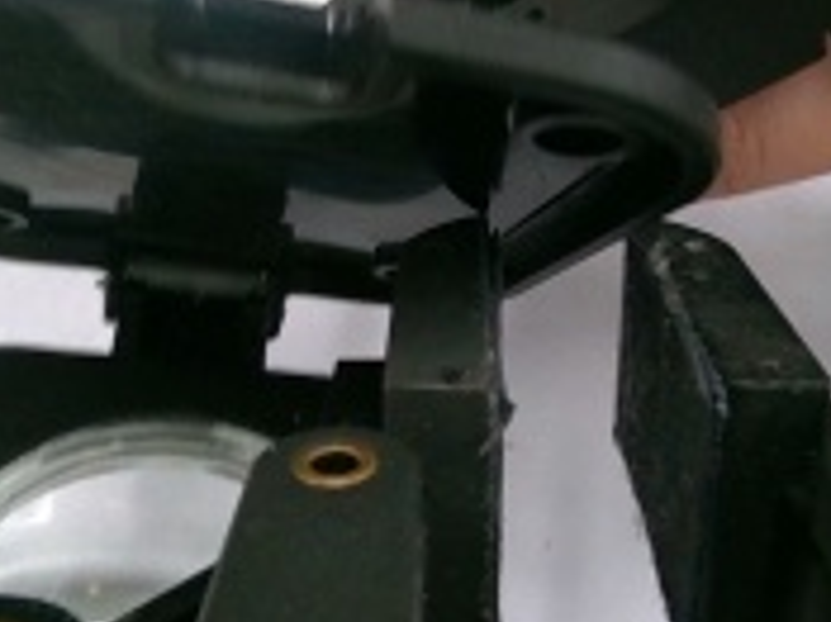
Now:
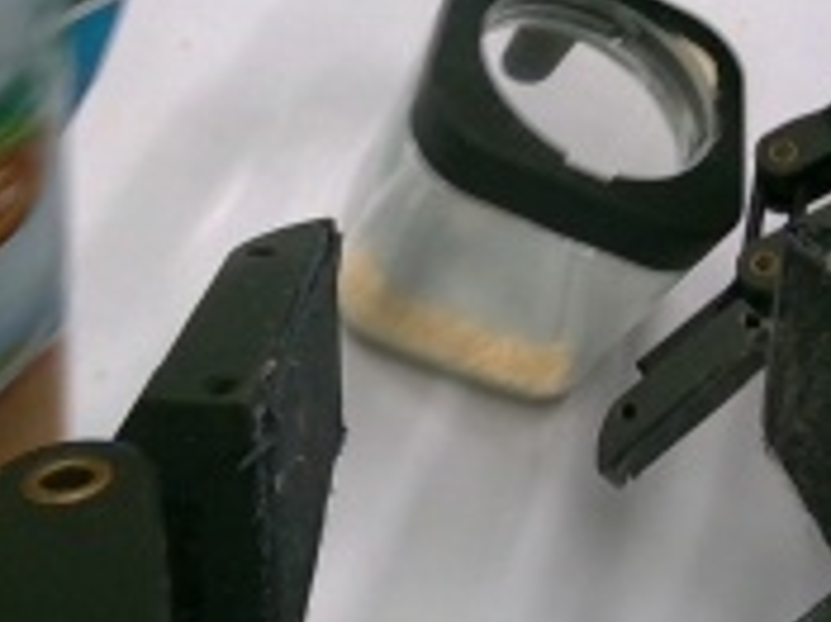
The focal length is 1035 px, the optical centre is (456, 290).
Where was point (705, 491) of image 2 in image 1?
out of view
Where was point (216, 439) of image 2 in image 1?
on the gripper
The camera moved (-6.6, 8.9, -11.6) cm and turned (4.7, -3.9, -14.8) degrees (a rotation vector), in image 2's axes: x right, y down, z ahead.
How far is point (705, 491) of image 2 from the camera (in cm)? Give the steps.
Match in image 1: out of view, so can't triangulate
Depth: about 28.1 cm
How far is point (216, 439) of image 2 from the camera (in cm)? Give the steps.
Match in image 1: it moves with the camera, so can't triangulate
Depth: about 7.4 cm
